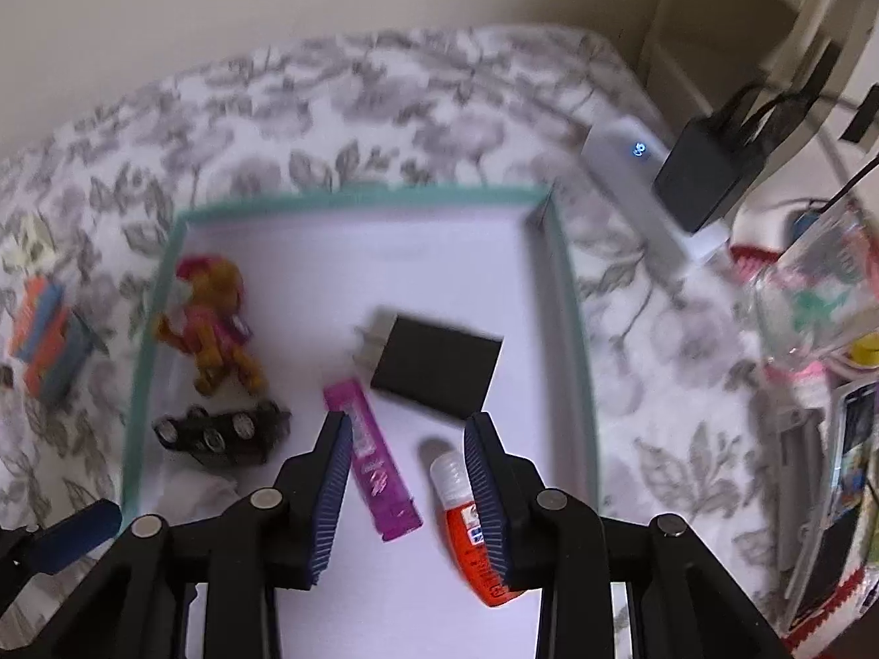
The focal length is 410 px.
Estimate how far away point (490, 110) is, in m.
0.28
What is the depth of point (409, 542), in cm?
17.2
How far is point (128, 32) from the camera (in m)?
0.30
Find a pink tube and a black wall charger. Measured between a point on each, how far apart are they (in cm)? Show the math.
Pink tube: at (374, 459), depth ≈ 17.8 cm
Black wall charger: at (437, 373), depth ≈ 17.6 cm
Difference across the image ≈ 4.9 cm
Depth difference = 17.8 − 17.6 = 0.2 cm
Total distance = √(difference across the image² + depth difference²) = √(4.9² + 0.2²) = 4.9 cm
